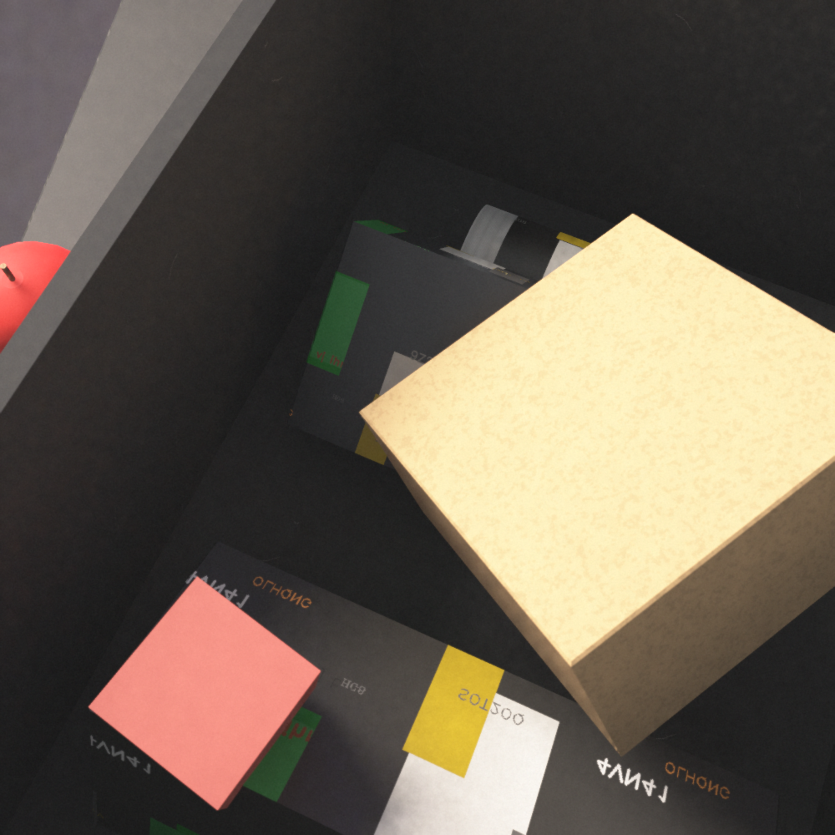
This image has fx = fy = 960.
Determine whether pixel (549,352) is positioned farther from the camera than pixel (759,410). Reply YES or NO. -> YES.
is the camera less than 400 mm away from the box seen at (631,469)
Reply YES or NO. -> YES.
I'm wondering how far pixel (309,463) is from the cube seen at (207,693). (Unit: mm) -> 179 mm.
Where along the depth axis is the cube seen at (207,693), counting from the camera (mm)? -> 250 mm.
How far is pixel (110,174) from me, looking through this camera (mm)? -> 481 mm.
